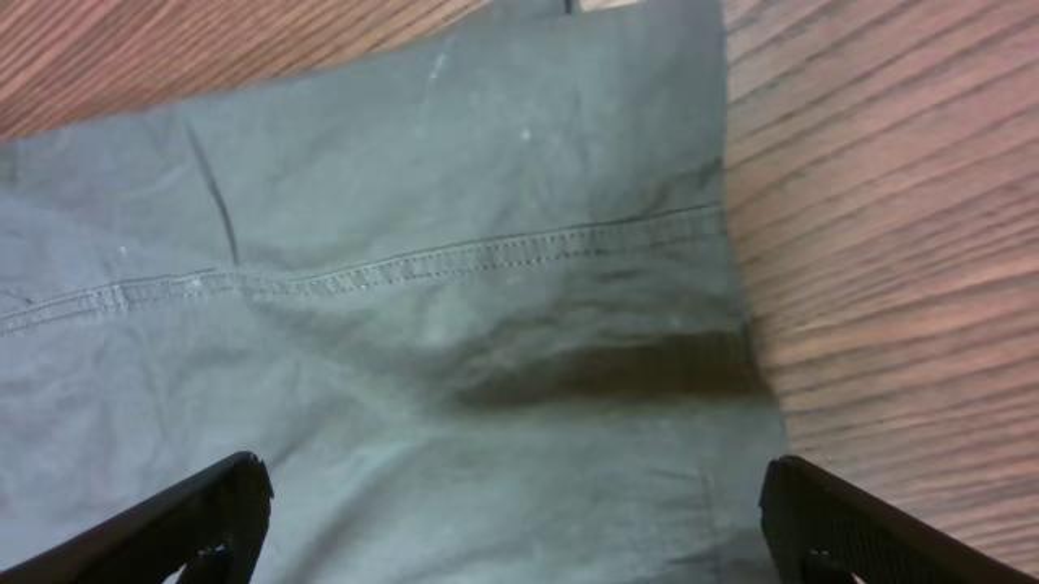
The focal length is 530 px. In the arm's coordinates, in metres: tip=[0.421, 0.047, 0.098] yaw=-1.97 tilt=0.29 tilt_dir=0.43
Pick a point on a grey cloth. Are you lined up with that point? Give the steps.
Grey cloth: pixel (366, 270)
Where the gripper would land: (577, 318)
Error right in the picture: about -0.086 m
Error up in the picture: about 0.015 m
Picture right, in the arm's axes = (cos(yaw), sin(yaw)) = (cos(-1.97), sin(-1.97)) = (-0.389, -0.921)
Picture up, in the arm's axes = (-sin(yaw), cos(yaw)) = (0.921, -0.389)
Move = error right * picture right + error up * picture up = -0.086 * (-0.389, -0.921) + 0.015 * (0.921, -0.389) = (0.047, 0.073) m
Goal = tip + move = (0.421, 0.047) + (0.047, 0.073) = (0.468, 0.120) m
Distance to move = sqrt(0.047^2 + 0.073^2) = 0.087 m
Lined up (within 0.02 m)? 0.087 >= 0.02, so no
